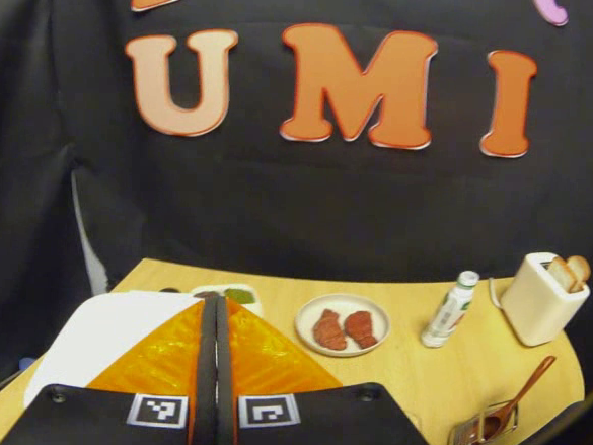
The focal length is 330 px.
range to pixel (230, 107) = 30.0 inches
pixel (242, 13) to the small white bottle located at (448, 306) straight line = 34.2 inches
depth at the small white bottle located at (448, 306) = 22.2 inches
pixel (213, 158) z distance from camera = 33.2 inches
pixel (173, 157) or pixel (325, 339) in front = pixel (325, 339)
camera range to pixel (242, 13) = 24.9 inches
